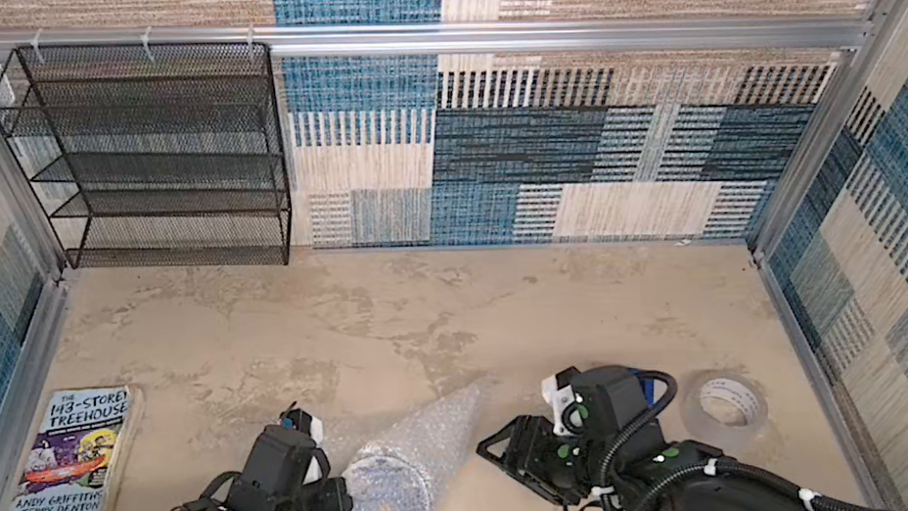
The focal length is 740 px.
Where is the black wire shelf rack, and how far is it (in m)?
(136, 154), 1.121 m
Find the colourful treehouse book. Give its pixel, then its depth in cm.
(78, 437), 99.2 cm
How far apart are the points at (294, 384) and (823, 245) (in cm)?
82.0
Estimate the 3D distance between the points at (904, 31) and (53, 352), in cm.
124.5
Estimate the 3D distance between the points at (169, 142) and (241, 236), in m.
0.21
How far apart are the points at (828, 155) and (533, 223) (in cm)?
43.8
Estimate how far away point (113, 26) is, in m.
0.95
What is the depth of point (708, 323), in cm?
114.1
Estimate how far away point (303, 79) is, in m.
1.03
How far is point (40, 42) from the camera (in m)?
0.93
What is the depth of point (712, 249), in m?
1.25
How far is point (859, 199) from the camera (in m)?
1.03
